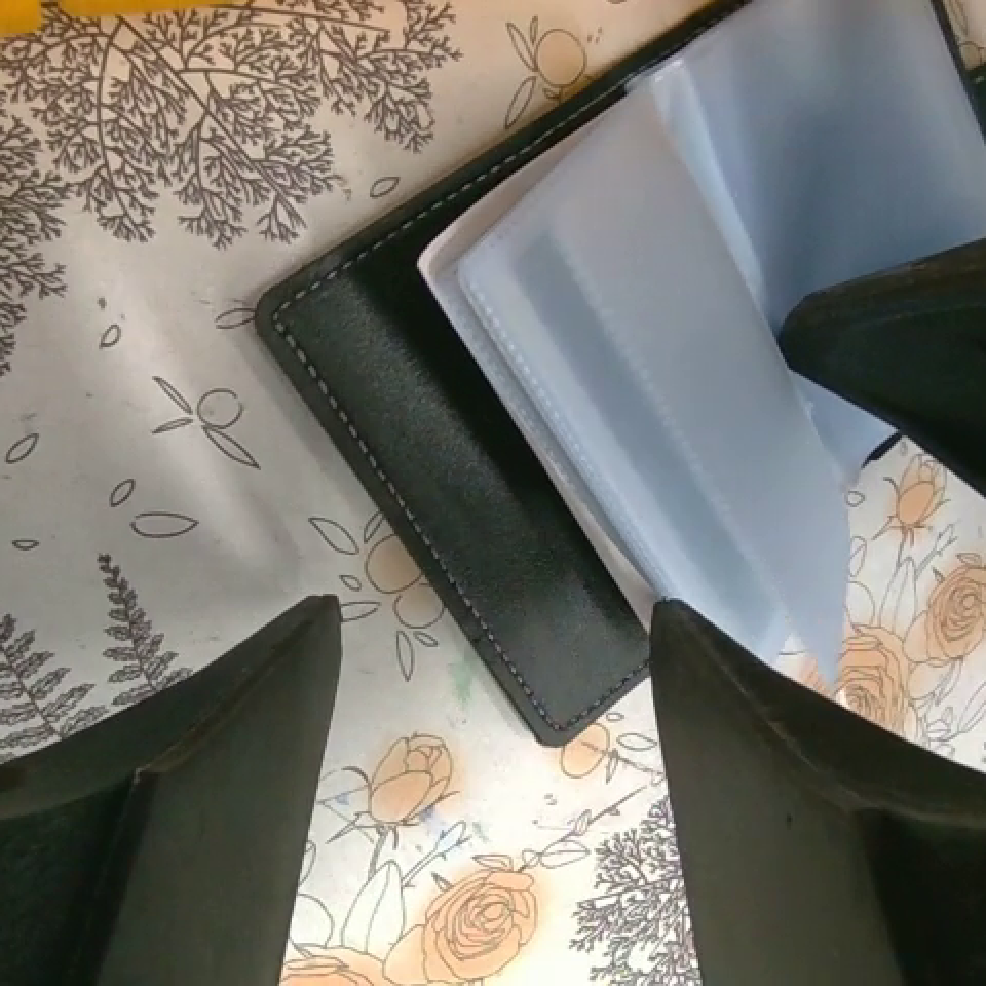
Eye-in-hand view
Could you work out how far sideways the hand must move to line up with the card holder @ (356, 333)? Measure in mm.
24 mm to the left
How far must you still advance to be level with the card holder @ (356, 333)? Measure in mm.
35 mm
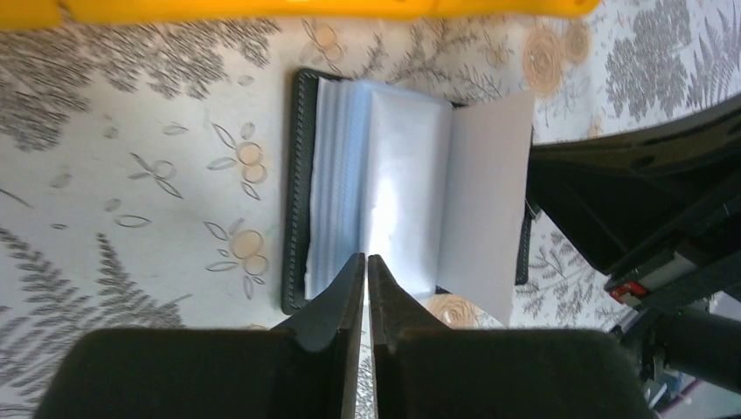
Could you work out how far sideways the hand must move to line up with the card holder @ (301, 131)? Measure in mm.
27 mm to the left
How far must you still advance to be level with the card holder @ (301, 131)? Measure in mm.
45 mm
